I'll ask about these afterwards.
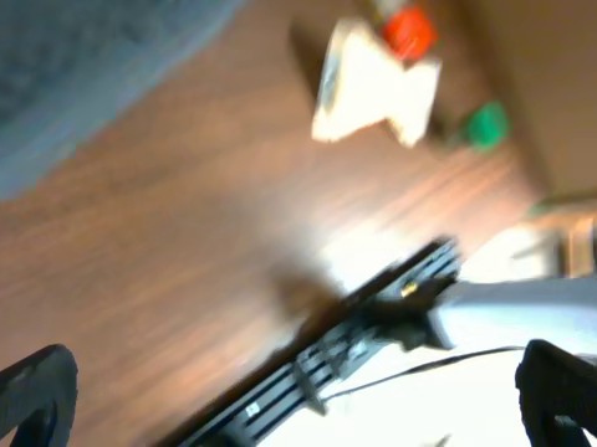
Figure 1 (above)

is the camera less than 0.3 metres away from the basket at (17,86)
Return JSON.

{"answer": false}

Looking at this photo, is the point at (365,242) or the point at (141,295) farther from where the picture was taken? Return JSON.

{"answer": "point at (365,242)"}

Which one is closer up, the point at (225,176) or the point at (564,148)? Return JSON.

{"answer": "point at (225,176)"}

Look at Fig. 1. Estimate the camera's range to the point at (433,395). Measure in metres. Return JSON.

{"answer_m": 0.613}

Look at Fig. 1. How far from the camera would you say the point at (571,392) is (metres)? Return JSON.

{"answer_m": 0.075}

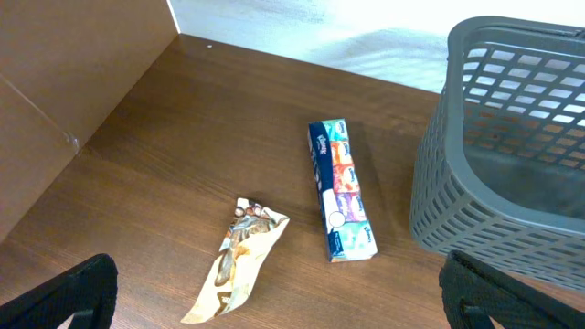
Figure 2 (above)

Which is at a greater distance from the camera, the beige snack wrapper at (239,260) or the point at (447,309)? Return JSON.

{"answer": "beige snack wrapper at (239,260)"}

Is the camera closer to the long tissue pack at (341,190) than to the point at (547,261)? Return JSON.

{"answer": false}

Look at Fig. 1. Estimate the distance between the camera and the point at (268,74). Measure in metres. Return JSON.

{"answer_m": 0.556}

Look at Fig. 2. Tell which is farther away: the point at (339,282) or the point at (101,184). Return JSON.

{"answer": "point at (101,184)"}

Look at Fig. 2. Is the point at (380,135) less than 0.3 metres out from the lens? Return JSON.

{"answer": false}

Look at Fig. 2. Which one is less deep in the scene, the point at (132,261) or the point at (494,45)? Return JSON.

{"answer": "point at (132,261)"}

